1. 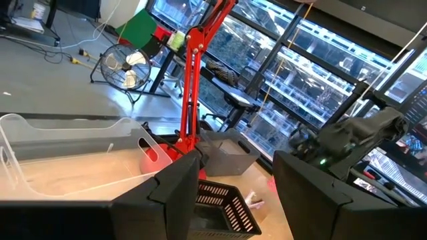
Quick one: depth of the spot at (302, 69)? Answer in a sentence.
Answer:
The camera's distance to the spot at (302, 69) comes out to 11.2ft.
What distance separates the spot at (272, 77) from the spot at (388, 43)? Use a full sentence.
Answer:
The segment joining the spot at (272, 77) and the spot at (388, 43) has a length of 5.4ft.
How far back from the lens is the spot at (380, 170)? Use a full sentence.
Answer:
In camera coordinates, the spot at (380, 170) has a depth of 3.6ft.
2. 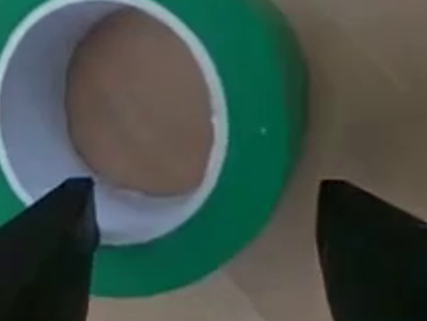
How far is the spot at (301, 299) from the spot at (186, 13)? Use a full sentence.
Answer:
Between the spot at (301, 299) and the spot at (186, 13), the distance is 0.2ft.
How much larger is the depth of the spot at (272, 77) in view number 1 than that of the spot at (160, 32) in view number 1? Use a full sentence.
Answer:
From the viewpoint, the spot at (272, 77) in view number 1 is farther than the spot at (160, 32) in view number 1 by approximately 3.2ft.
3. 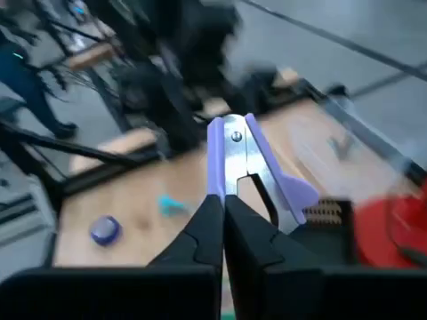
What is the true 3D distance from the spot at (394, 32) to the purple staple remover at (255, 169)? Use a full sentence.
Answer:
The segment joining the spot at (394, 32) and the purple staple remover at (255, 169) has a length of 10.1ft.
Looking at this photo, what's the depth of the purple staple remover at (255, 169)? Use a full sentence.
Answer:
The distance from the camera to the purple staple remover at (255, 169) is 0.4ft.
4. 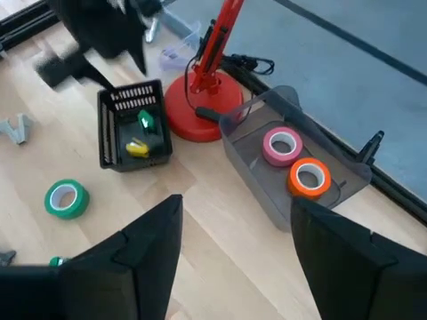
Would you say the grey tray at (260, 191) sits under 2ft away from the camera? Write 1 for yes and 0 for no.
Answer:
1
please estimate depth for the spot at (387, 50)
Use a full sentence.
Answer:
Looking through the camera, the spot at (387, 50) is about 5.7ft away.
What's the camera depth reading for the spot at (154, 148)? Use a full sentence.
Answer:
From the viewpoint of this photo, the spot at (154, 148) is 1.7ft away.
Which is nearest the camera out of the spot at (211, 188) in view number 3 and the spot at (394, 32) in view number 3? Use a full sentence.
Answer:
The nearer to the camera, of the spot at (211, 188) in view number 3 and the spot at (394, 32) in view number 3, is the spot at (211, 188) in view number 3.
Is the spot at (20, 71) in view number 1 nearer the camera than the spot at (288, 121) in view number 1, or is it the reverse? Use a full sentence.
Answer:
Looking at the spot at (20, 71) in view number 1 and the spot at (288, 121) in view number 1, what sits nearer the lens is the spot at (20, 71) in view number 1.
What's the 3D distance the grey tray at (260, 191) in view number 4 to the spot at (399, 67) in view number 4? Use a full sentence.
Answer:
Going straight from the grey tray at (260, 191) in view number 4 to the spot at (399, 67) in view number 4 covers 5.6ft.
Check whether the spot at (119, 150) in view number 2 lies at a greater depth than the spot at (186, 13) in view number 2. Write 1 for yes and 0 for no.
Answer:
1
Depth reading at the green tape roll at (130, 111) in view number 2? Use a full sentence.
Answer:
The z-distance from the camera to the green tape roll at (130, 111) in view number 2 is 0.4ft.
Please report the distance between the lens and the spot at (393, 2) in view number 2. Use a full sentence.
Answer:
The spot at (393, 2) in view number 2 appears at a camera distance of 0.4ft.
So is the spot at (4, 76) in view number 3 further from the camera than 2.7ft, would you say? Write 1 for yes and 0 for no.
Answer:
1
